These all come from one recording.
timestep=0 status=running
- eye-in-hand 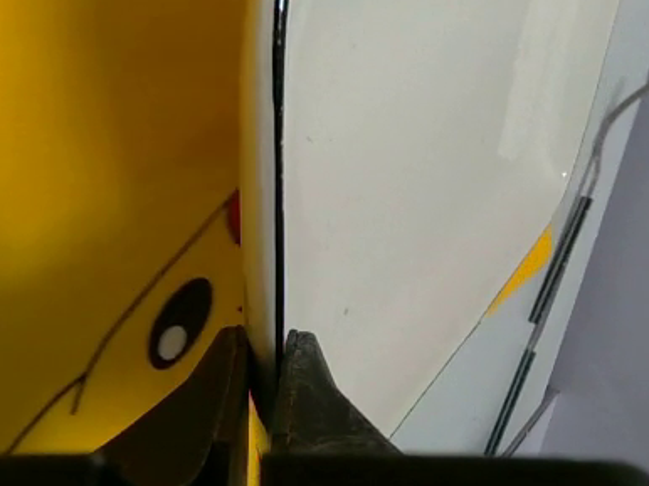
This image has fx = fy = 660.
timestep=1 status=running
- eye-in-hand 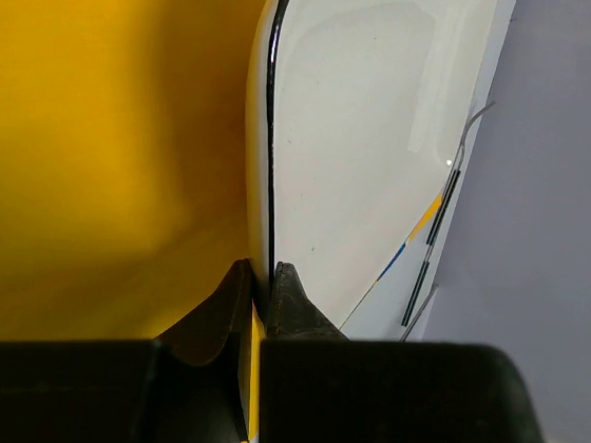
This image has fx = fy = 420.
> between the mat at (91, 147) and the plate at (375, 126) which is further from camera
I'd go with the plate.
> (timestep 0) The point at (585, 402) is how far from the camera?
About 83.2 cm.
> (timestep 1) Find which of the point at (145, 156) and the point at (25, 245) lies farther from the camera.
The point at (145, 156) is more distant.
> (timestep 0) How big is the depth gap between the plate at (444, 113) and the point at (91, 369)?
Estimated 3.1 cm.
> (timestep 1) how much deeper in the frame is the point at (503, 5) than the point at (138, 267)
My estimate is 38.1 cm.
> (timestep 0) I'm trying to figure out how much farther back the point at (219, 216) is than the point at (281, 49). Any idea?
7.9 cm farther.
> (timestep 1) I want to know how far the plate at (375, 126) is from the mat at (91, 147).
My estimate is 13.9 cm.
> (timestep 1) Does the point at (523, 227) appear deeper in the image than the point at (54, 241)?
Yes
